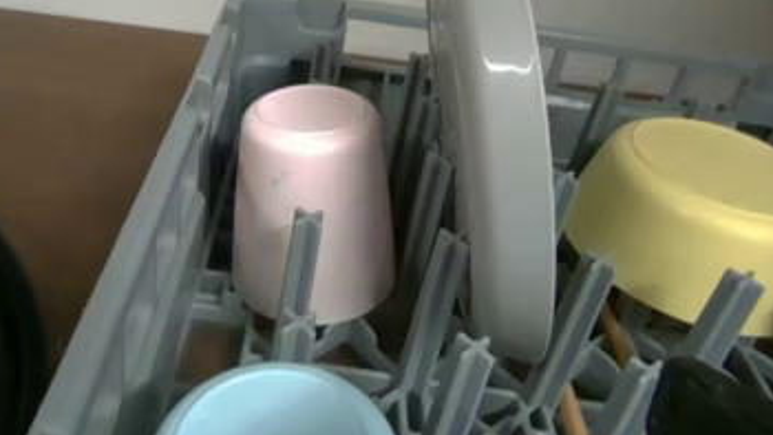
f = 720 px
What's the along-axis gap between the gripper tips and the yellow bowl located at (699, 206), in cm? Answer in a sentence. Only counting the approach direction, the yellow bowl is forward of the fingertip plane by 17.9 cm.
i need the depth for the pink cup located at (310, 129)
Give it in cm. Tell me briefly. The pink cup is at a depth of 28.2 cm.
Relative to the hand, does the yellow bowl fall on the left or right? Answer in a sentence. For alignment with the yellow bowl, the direction of travel is right.
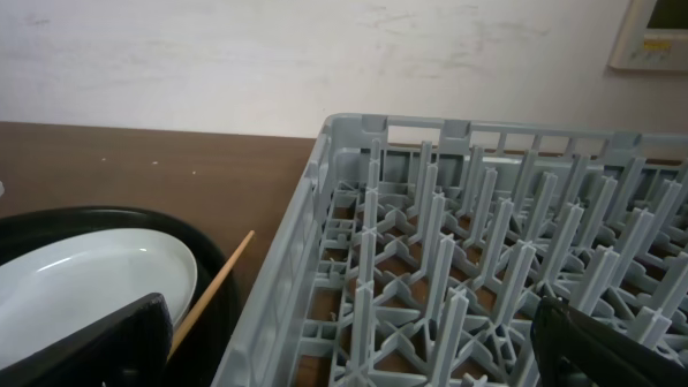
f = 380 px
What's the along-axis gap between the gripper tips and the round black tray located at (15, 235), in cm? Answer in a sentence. Only counting the approach direction, the round black tray is forward of the fingertip plane by 24.2 cm.
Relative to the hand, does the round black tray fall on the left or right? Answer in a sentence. For alignment with the round black tray, the direction of travel is left.
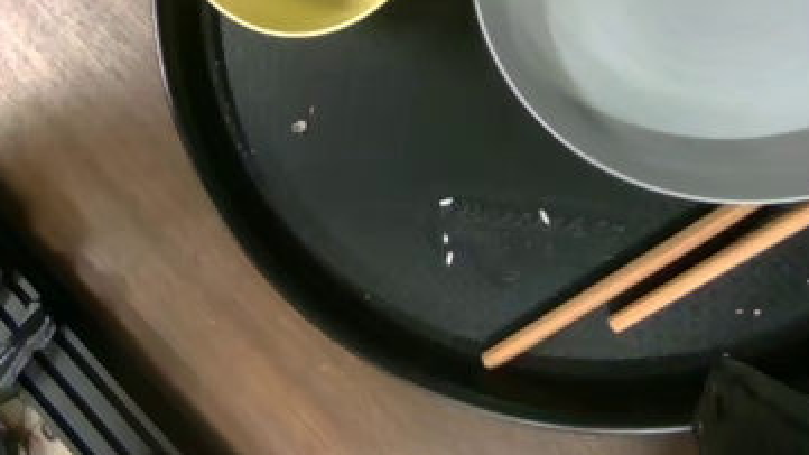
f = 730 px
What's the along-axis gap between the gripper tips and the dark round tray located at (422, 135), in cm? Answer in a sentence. Only counting the approach direction, the dark round tray is forward of the fingertip plane by 21.8 cm.
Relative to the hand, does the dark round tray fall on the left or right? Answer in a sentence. For alignment with the dark round tray, the direction of travel is right.
